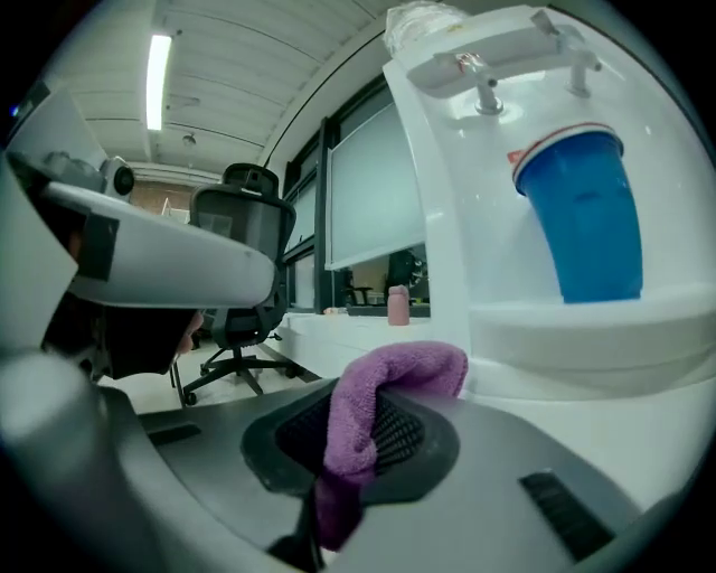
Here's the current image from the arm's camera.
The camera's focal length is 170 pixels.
Q: How far is point [302, 204] from where the picture was taken?
A: It's roughly 170.4cm from the lens.
Q: From the camera, how far is point [227, 207]?
A: It's 58.6cm away.
Q: Can you tell if point [436, 318] is more than 20cm away from the camera? Yes or no?
A: no
Q: From this vantage point, how far off is point [374, 177]?
A: The depth is 102.2cm.
Q: What's the distance from my viewpoint to point [304, 393]?
A: I'd estimate 8.2cm.
